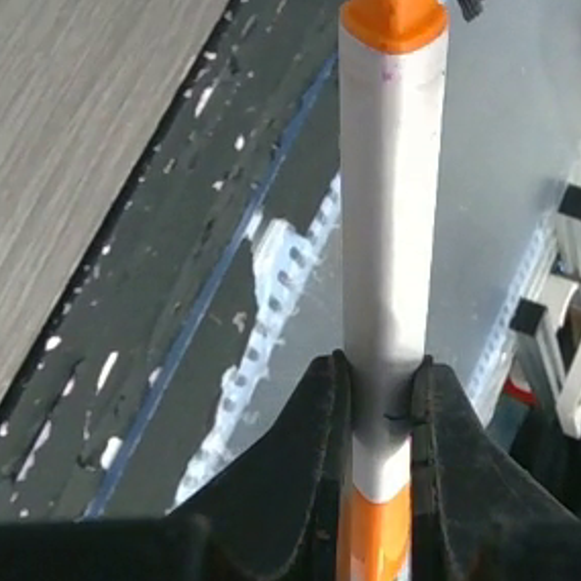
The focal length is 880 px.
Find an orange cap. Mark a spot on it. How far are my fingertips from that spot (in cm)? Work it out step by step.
Where the fingertips would meet: at (374, 366), depth ≈ 14.9 cm
Orange cap: at (392, 11), depth ≈ 9.7 cm
Forward = object depth − fingertip depth = 9.7 − 14.9 = -5.2 cm
Right of the fingertips ≈ 0.3 cm
Down from the fingertips ≈ -4.5 cm
Distance = √(forward² + right² + down²) = √((-5.2)² + 0.3² + (-4.5)²) = 6.9 cm
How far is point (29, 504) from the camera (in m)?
0.268
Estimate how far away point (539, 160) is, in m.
0.701
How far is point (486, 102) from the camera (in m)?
0.539
